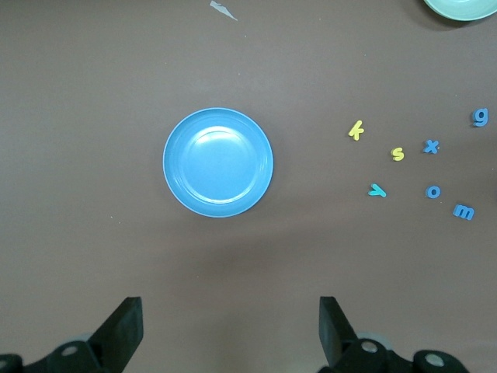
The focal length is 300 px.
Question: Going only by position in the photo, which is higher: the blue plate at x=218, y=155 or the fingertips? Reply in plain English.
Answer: The blue plate at x=218, y=155 is higher in the photo.

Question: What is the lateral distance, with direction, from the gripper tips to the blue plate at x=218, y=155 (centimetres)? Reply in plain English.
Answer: The left-right offset of the blue plate at x=218, y=155 with respect to the end effector is 5.0cm to the left.

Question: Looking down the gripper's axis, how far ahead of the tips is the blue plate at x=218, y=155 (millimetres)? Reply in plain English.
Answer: The remaining forward travel before the fingers are even with the blue plate at x=218, y=155 is 403mm.

